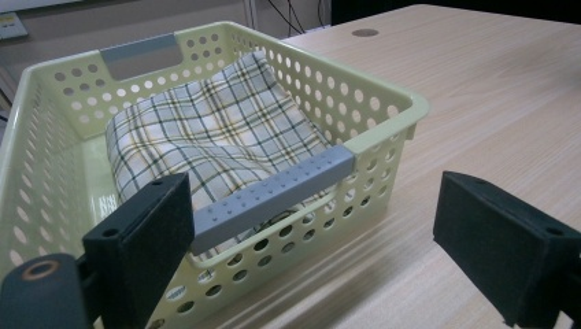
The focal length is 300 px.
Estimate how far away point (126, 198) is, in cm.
18.8
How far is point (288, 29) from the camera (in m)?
1.84
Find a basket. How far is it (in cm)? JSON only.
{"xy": [56, 185], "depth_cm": 19.5}
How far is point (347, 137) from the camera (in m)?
0.23
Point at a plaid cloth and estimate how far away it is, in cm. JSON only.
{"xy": [222, 129], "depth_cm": 24.6}
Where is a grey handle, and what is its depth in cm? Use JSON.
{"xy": [255, 203], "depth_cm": 11.4}
